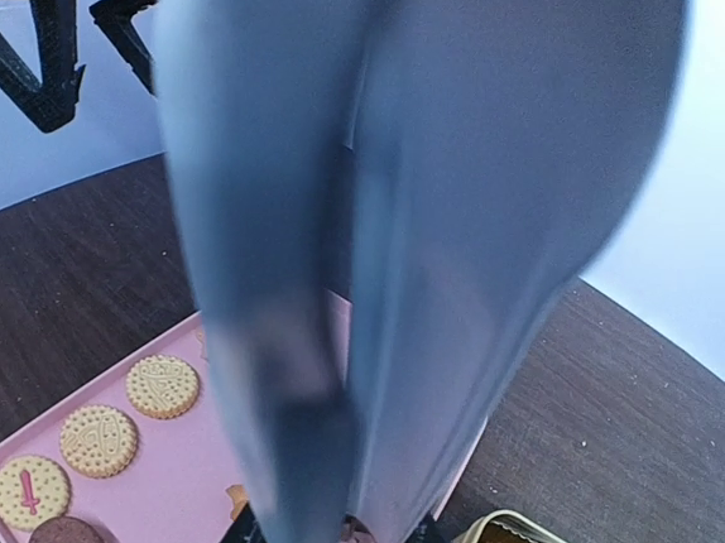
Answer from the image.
* **the pink tray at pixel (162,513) lateral displacement from the fingertips:** Left: 9.4 centimeters.
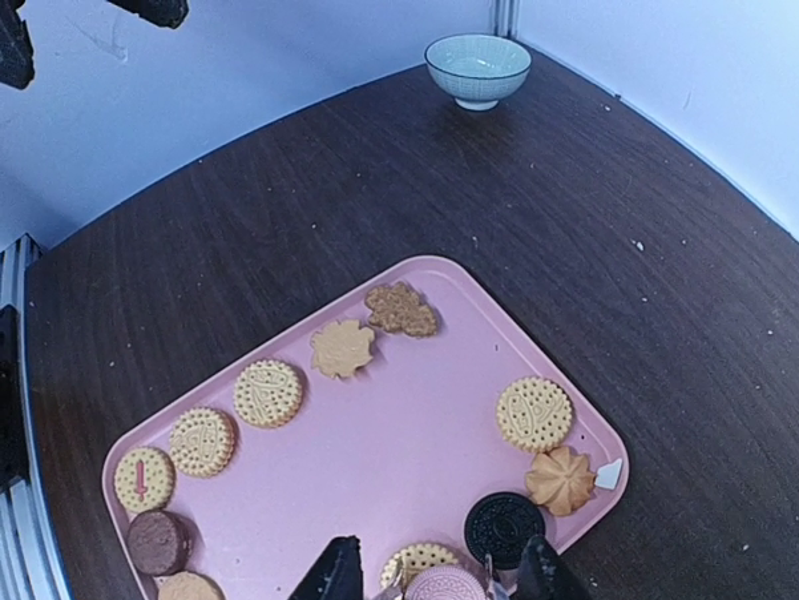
* **the pink tray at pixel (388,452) lateral displacement from the fingertips:** Left: 2.9 centimeters.
